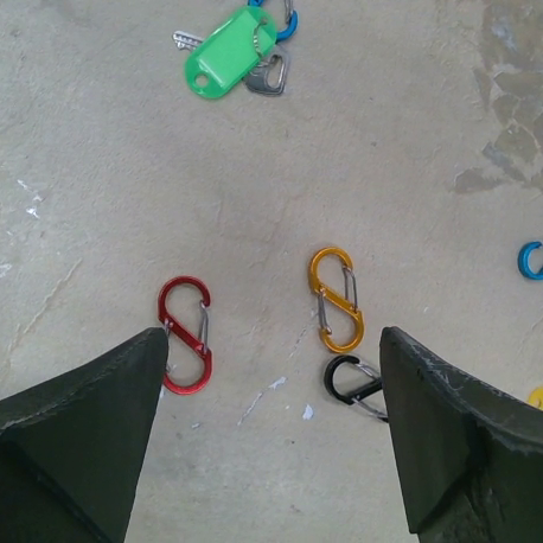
The green-tagged key measures 2 centimeters across.
The physical length of the green-tagged key comes to roughly 5 centimeters.
The photo places the red clip near (203, 352) at a depth of 20 centimeters.
